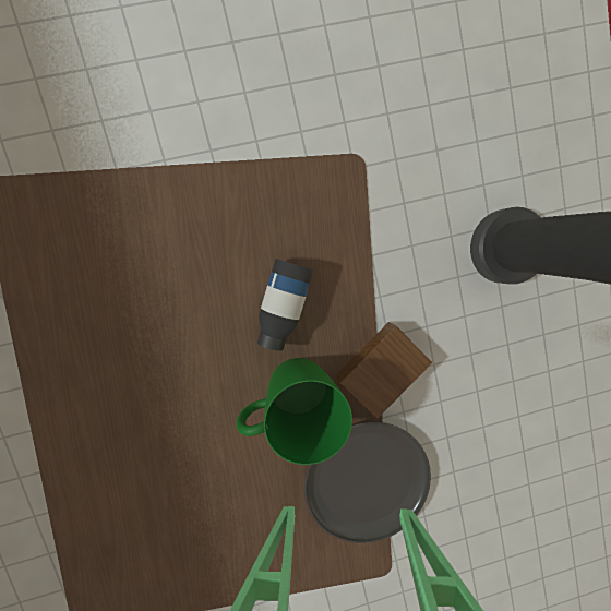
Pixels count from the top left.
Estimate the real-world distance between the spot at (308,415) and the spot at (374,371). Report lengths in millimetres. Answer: 94 mm
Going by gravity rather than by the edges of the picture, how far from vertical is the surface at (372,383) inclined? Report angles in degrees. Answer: 90 degrees
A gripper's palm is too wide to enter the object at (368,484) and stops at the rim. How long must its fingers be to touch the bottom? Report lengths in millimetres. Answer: 11 mm
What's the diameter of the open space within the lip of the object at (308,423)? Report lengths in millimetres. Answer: 80 mm
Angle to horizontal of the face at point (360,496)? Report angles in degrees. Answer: 0 degrees
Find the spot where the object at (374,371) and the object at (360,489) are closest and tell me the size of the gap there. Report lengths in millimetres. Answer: 10 mm
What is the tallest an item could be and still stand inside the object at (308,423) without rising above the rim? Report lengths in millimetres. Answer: 97 mm
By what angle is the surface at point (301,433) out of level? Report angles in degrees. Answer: 86 degrees
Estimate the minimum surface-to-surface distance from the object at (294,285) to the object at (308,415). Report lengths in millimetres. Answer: 17 mm
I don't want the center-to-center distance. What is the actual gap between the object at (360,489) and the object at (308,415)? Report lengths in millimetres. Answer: 35 mm
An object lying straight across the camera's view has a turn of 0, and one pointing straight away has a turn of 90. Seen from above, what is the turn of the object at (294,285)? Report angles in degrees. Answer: 73 degrees
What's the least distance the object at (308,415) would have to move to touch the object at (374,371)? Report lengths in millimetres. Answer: 9 mm
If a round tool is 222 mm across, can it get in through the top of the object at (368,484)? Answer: no
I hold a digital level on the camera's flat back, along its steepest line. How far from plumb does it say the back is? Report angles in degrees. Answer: 80 degrees
